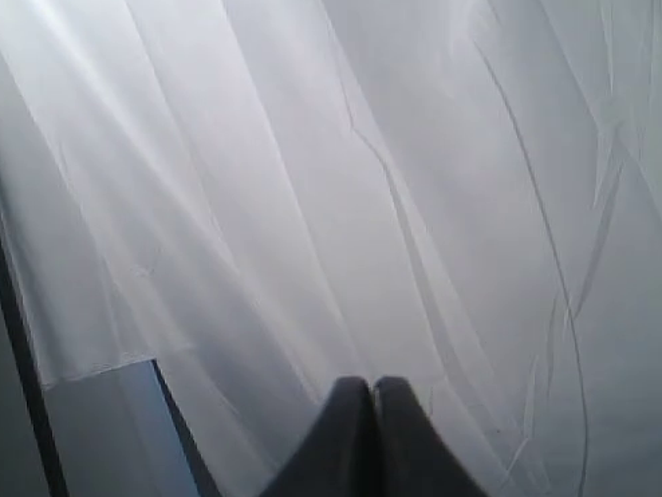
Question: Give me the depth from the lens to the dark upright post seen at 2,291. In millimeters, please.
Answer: 756 millimeters.

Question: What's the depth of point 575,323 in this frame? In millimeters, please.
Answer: 772 millimeters.

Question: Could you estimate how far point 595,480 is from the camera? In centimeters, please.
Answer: 78.1 centimeters.

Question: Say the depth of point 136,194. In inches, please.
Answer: 32.9 inches.

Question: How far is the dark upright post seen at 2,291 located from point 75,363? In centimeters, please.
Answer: 14.7 centimeters.

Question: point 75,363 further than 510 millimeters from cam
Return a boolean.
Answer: True

